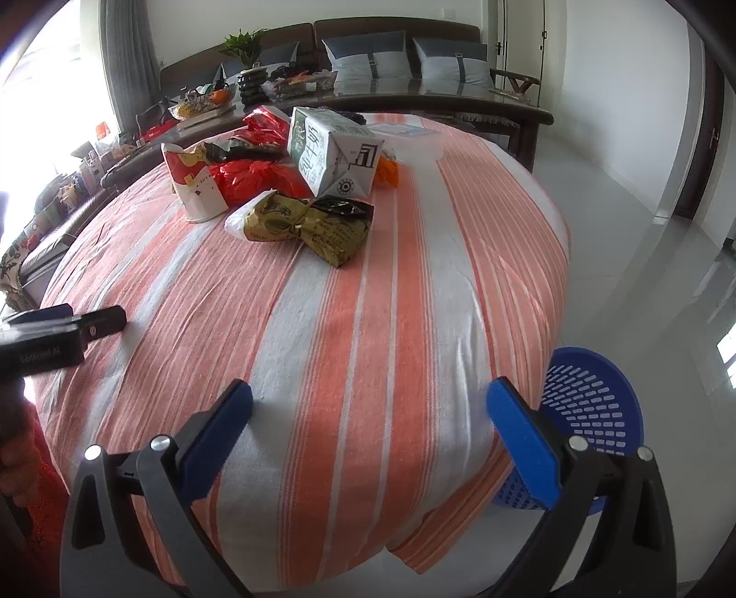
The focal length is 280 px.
**Farther one, the spot at <538, 191> or the spot at <174, 428>?**
the spot at <538, 191>

**How far is the spot at <135, 397> from the spot at <363, 72>?**
about 2073 millimetres

**What is the true 3D distance from the spot at <141, 185> to the spot at <355, 452>?**
about 543 millimetres

**So how far away from us is the spot at <485, 287> in this picture?**
about 145 millimetres

